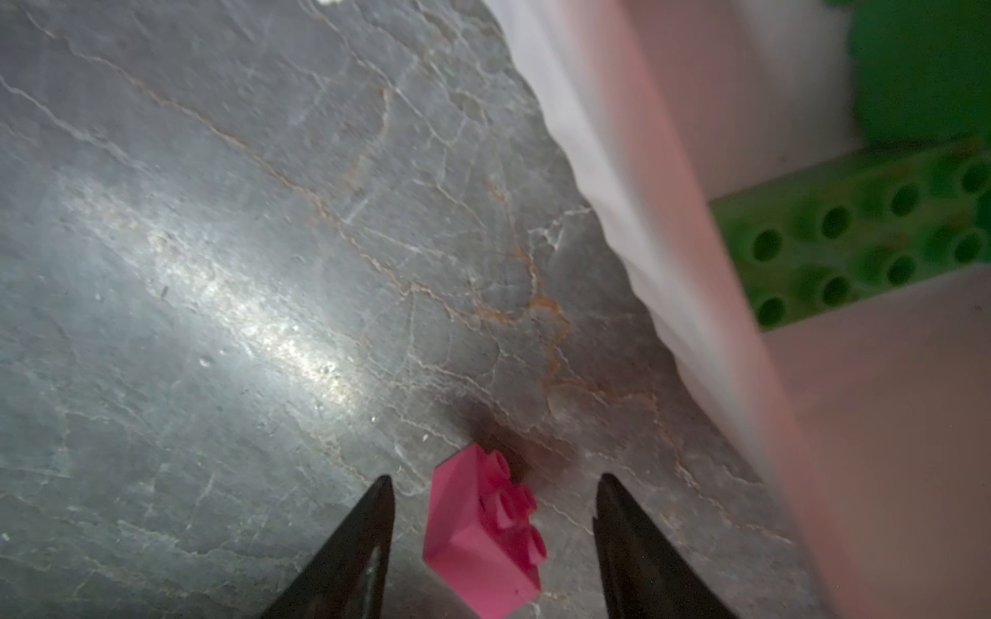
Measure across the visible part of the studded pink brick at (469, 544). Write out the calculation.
Actual size ≈ 3.8 cm
Endpoints: (434, 571), (533, 496)
Size in the image = √((533 − 434)² + (571 − 496)²) = 124 px
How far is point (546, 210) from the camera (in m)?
0.101
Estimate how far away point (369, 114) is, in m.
0.091
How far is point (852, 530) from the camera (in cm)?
14.3
